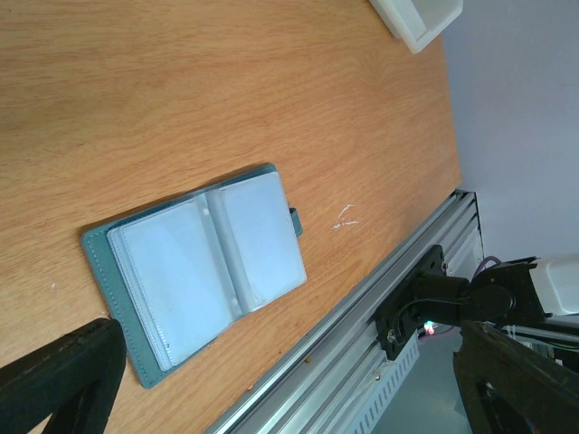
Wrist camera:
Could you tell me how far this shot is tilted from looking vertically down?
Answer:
46°
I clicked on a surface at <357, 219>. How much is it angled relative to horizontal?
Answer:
0°
